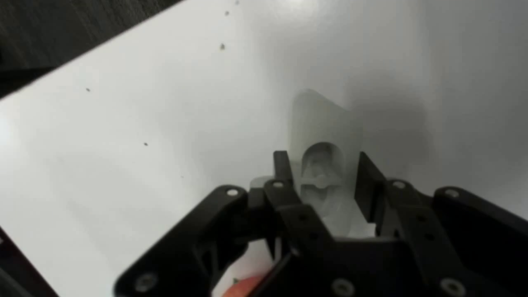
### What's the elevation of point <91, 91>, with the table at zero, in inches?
It's 0.0 inches up.

